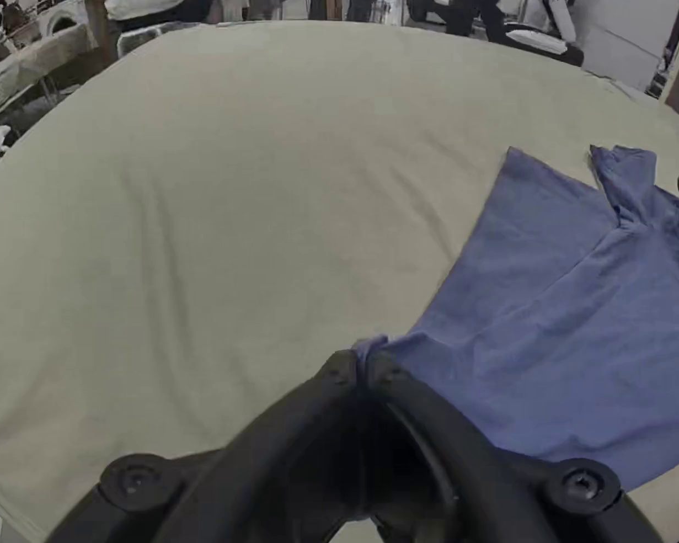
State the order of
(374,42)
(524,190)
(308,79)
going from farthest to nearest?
(374,42) > (308,79) > (524,190)

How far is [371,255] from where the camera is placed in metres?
0.253

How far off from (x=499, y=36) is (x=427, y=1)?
1.275 meters

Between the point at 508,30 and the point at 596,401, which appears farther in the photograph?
the point at 508,30

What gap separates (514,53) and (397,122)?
679mm

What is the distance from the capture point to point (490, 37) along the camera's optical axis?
1683mm

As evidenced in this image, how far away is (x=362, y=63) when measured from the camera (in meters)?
0.511

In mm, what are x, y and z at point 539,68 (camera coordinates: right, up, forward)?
(538, 525, 600)

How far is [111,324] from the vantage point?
0.680 ft

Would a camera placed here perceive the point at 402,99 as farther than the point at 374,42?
No

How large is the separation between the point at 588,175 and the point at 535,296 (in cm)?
26.7

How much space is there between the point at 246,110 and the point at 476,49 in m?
0.657

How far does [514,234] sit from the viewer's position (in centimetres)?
25.8

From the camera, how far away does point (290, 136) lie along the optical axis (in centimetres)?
35.1

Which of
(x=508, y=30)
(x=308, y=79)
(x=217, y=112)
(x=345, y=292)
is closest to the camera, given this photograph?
(x=345, y=292)

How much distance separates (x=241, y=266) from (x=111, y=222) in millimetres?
162

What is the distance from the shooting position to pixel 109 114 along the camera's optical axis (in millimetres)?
410

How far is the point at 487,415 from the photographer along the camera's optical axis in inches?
6.13

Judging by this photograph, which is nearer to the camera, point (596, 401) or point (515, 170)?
point (596, 401)

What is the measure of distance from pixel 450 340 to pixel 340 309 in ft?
0.261

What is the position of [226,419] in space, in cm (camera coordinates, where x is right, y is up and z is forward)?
(-7.1, -9.5, 17.9)

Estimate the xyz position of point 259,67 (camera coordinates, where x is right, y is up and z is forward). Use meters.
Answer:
(-0.159, 0.379, 0.496)

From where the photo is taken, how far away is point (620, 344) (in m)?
0.166
